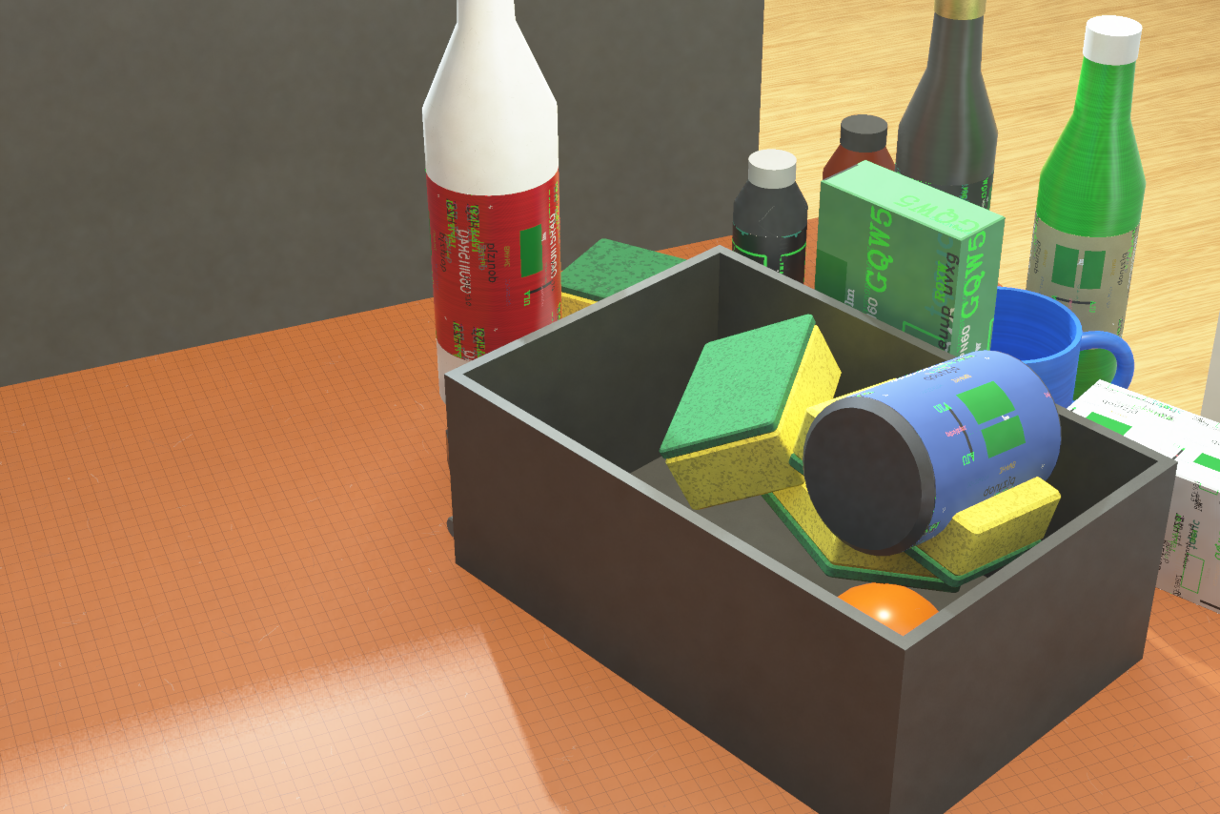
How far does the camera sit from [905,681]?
0.827 meters

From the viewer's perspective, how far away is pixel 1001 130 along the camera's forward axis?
305.5 cm

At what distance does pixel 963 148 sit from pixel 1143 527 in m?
0.324

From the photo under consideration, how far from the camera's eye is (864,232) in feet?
3.424

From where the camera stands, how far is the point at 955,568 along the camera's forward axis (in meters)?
0.891

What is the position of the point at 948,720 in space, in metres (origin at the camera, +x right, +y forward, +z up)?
(0.149, 0.869, -0.138)

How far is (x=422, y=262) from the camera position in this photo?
1579mm

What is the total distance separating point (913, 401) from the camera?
0.881 m

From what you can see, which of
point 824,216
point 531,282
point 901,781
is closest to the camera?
point 901,781

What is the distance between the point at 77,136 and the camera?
4.634 ft

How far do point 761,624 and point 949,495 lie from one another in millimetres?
101

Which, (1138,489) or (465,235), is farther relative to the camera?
(465,235)

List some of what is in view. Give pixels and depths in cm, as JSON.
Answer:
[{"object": "sponge", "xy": [748, 412], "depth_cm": 96.3}, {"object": "bottle", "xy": [772, 214], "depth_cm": 123.9}]

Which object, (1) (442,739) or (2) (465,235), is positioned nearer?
(1) (442,739)

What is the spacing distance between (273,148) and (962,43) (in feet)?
1.838

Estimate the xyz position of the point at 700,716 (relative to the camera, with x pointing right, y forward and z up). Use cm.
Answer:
(4.3, 94.6, -14.8)

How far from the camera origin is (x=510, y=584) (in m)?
1.030

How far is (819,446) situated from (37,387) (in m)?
0.549
